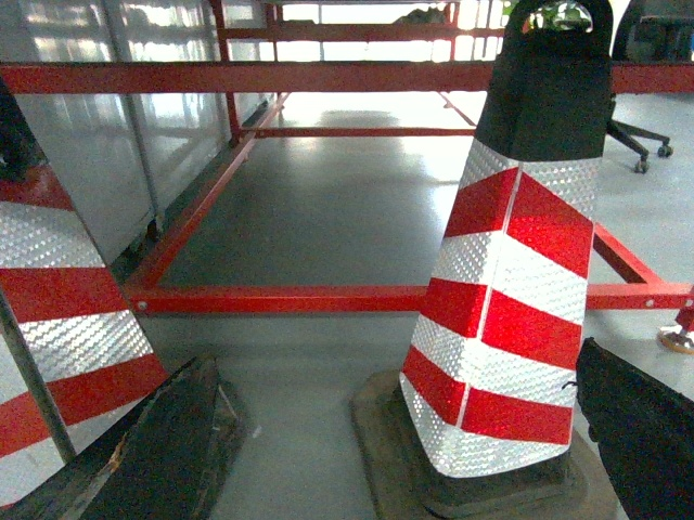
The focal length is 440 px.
- Give the pixel coordinates of a red-and-white striped traffic cone.
- [510, 294]
- If you stretched a string from point [245, 387] straight to point [285, 436], how long would it be?
- 14.3 centimeters
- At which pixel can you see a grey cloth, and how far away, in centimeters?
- I don't see a grey cloth.
- Point [208, 28] and point [69, 47]: which one is nearer to the camera?
- Point [69, 47]
